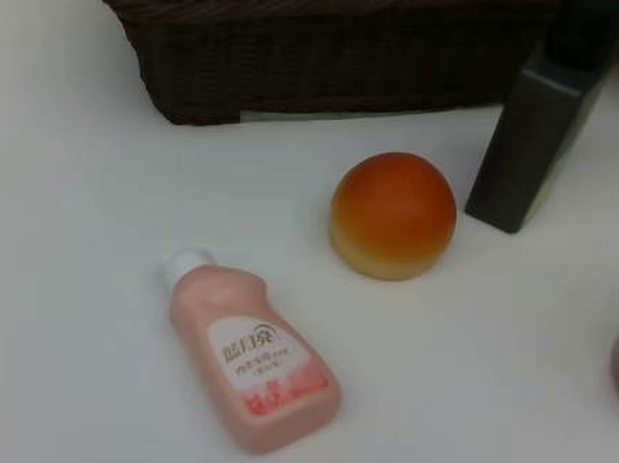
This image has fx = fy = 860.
### What's farther from the viewpoint: the dark basket or the pink bottle at (274,391)?
Options: the pink bottle | the dark basket
the dark basket

### Tell me how wide the pink bottle at (274,391) is.
Options: 50 mm | 96 mm | 13 mm | 26 mm
50 mm

### Checking: how far is the dark basket at (233,35) from the pink bottle at (274,391)?
Options: 363 mm | 211 mm | 622 mm | 123 mm
211 mm

